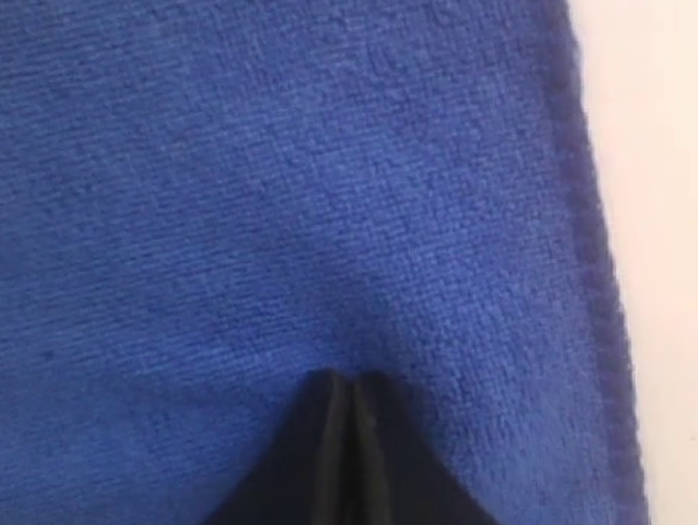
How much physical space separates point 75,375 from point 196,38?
0.183ft

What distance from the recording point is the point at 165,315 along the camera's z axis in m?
0.114

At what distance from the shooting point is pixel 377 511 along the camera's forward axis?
0.257ft

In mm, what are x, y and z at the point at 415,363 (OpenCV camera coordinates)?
(10, 16, 114)

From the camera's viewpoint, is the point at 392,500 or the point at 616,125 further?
the point at 616,125

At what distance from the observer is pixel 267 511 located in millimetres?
77

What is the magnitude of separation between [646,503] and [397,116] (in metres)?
0.079

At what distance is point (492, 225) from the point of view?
0.112m

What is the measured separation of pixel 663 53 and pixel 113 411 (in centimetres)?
10.3

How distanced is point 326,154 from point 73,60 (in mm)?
40

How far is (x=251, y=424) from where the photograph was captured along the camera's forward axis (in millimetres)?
117

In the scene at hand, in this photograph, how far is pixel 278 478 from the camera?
3.28 inches

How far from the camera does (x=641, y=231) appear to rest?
4.66 inches

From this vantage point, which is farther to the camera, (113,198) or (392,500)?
(113,198)

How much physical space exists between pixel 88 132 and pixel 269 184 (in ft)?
0.092

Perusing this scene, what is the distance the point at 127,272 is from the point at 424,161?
0.161 ft

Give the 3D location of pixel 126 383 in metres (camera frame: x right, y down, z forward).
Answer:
(-0.035, 0.019, 0.116)

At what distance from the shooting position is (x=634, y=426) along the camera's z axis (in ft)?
0.404

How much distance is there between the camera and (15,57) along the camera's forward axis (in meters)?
0.105

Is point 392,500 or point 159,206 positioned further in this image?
point 159,206

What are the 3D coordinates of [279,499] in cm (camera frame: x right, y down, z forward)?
(-0.8, 2.6, 7.9)
